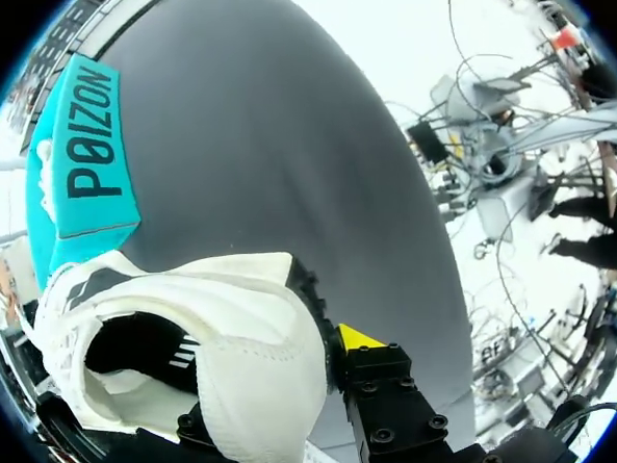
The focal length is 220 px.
Input: What distance is the white shoe at (x=242, y=330) from the camera at?
Output: Looks like 6.4 cm.
Input: What's the depth of the surface at (x=224, y=108) in this frame?
Output: Approximately 24.5 cm.
Input: Given the surface at (x=485, y=317) and the surface at (x=264, y=294), return the one farther from the camera.
Output: The surface at (x=485, y=317) is more distant.
Input: Depth reading at the surface at (x=260, y=328)?
Output: That's 6.9 cm.
